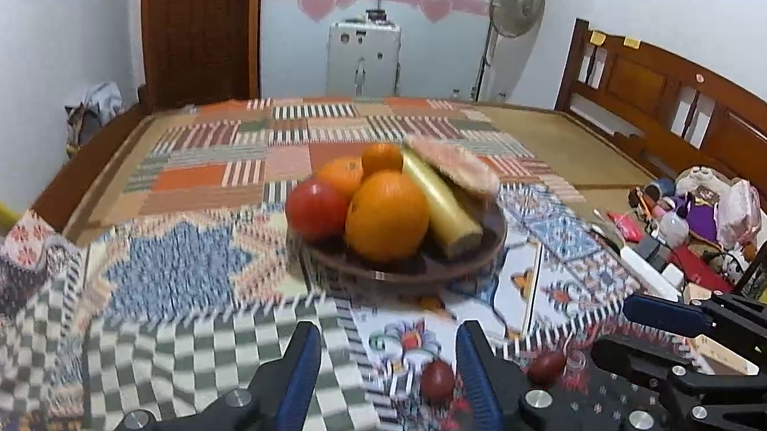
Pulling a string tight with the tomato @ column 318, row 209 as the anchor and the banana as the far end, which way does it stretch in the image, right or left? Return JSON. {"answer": "right"}
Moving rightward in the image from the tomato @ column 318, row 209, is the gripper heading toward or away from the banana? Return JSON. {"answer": "toward"}
